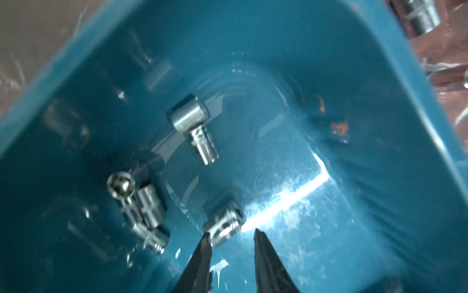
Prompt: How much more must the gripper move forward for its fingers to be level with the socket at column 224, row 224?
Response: 14 mm

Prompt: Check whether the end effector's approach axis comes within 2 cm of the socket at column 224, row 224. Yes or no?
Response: Yes

